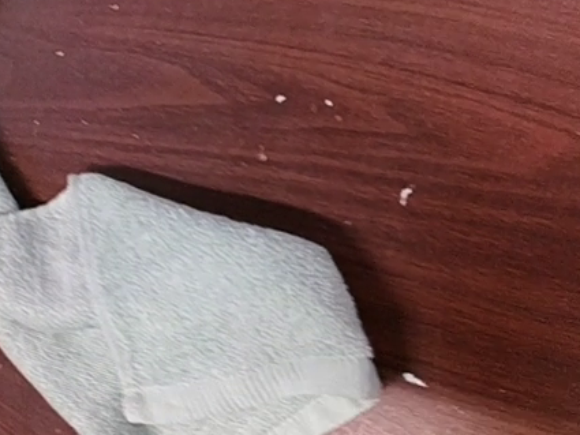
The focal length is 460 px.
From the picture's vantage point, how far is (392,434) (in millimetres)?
159

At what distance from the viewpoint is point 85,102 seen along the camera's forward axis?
0.236 m

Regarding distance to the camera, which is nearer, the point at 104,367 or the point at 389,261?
the point at 389,261

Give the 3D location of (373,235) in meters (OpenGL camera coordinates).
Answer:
(0.031, -0.007, -0.171)

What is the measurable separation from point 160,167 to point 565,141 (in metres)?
0.173

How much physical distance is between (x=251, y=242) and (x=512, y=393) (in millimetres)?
110

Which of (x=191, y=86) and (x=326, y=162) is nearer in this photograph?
(x=326, y=162)

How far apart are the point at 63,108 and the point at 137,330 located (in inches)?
5.61

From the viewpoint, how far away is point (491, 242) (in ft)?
0.506

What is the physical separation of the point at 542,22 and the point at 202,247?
0.527 feet

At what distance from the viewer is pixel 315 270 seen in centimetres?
15.7

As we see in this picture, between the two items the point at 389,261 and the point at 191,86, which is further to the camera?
the point at 191,86

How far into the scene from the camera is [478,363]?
151mm

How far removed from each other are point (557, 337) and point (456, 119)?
8.9 cm

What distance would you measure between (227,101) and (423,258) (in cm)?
10.8

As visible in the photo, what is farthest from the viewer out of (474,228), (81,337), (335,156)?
(81,337)

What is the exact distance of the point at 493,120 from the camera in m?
0.158

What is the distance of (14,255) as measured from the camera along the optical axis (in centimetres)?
21.2

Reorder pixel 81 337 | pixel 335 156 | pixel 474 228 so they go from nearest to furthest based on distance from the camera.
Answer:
pixel 474 228 → pixel 335 156 → pixel 81 337

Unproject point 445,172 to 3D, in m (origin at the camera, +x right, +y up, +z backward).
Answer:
(0.057, 0.017, -0.163)

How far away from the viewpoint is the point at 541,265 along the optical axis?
0.147m

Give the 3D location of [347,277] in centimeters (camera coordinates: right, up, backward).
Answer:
(2.2, -2.3, -17.2)

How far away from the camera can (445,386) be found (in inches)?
6.08
